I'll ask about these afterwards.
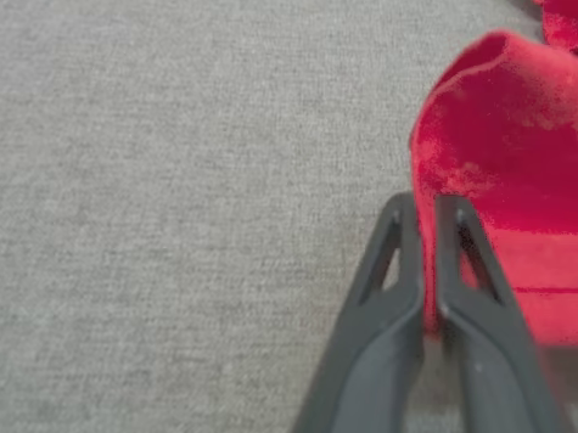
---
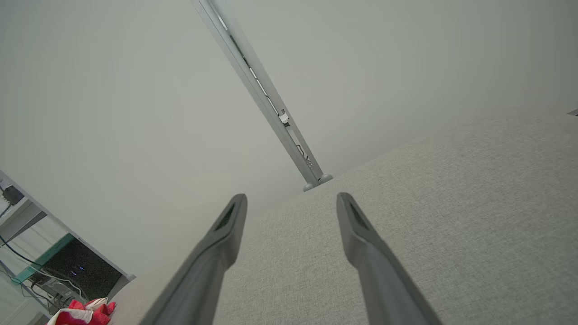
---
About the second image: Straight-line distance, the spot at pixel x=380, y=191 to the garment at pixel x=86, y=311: 0.599 m.
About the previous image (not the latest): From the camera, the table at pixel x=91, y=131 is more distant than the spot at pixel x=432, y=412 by 0.056 m.
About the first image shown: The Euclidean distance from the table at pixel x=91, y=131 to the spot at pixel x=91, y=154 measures 0.010 m.
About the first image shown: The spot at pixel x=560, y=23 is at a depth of 0.199 m.
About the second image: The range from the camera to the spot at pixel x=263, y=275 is 0.313 m.
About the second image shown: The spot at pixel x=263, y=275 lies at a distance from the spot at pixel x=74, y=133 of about 0.815 m.
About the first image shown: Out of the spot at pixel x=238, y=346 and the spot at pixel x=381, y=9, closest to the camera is the spot at pixel x=238, y=346.
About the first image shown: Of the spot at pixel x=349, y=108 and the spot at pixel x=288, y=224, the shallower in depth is the spot at pixel x=288, y=224.
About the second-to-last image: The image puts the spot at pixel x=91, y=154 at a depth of 0.177 m.
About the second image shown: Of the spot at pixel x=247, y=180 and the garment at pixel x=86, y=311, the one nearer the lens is the garment at pixel x=86, y=311.
